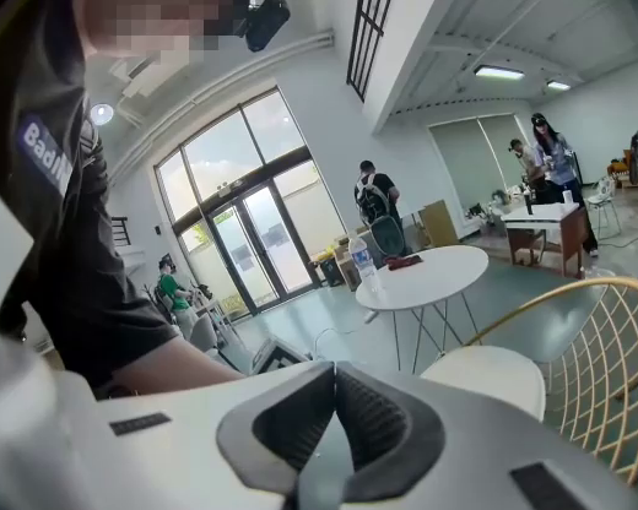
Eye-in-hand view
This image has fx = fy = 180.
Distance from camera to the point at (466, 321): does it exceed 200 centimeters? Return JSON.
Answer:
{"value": false}
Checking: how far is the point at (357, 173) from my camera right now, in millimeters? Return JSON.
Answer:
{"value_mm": 3182}
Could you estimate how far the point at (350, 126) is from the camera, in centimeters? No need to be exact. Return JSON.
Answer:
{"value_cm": 309}
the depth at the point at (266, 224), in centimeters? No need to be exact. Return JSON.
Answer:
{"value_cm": 361}
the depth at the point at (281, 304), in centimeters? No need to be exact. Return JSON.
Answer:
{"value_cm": 366}
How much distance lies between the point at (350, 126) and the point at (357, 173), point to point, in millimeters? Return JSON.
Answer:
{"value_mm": 934}
